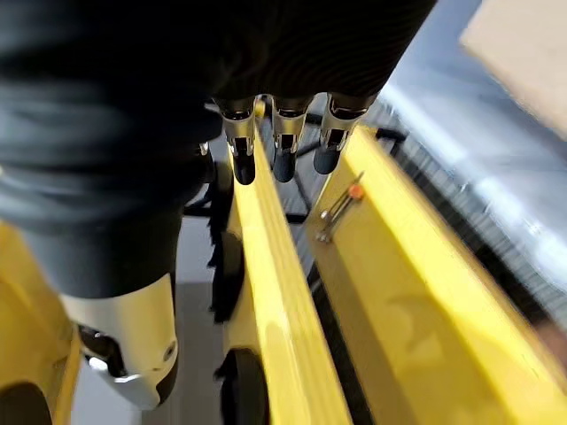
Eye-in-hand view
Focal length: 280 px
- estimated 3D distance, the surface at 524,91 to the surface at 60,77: 277 millimetres.
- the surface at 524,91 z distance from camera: 200 millimetres.
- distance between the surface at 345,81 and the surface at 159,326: 91 millimetres.
